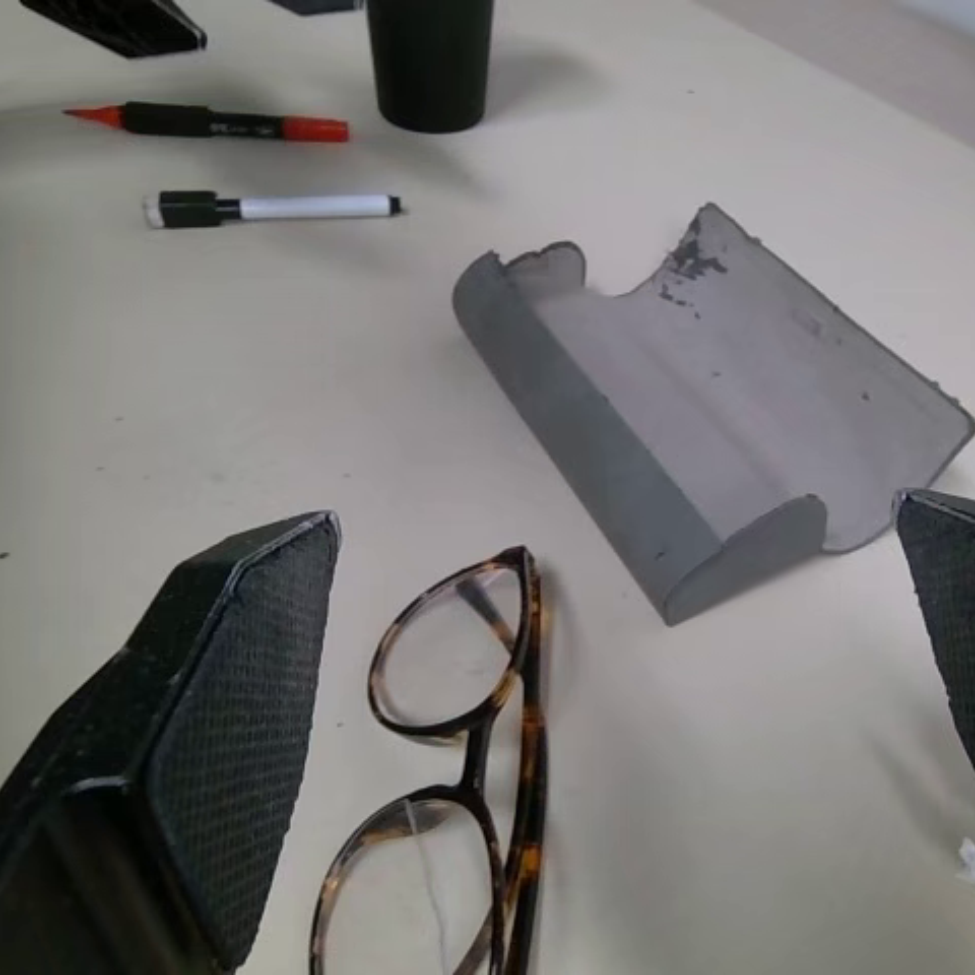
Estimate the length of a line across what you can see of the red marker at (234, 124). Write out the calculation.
True span ≈ 14.9 cm
Opposite edges: (63, 113), (347, 132)
Span in the image = √((347 − 63)² + (132 − 113)²) = 285 px
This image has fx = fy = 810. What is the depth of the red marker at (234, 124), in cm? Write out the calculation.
Depth = focal length × true span ÷ span in the image = 810 × 14.9 ÷ 285 = 42.3 cm
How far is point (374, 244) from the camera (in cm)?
35.4
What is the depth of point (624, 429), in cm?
24.4
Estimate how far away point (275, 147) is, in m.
0.412
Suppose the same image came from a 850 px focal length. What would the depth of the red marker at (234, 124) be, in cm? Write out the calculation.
Depth = focal length × true span ÷ span in the image = 850 × 14.9 ÷ 285 = 44.4 cm
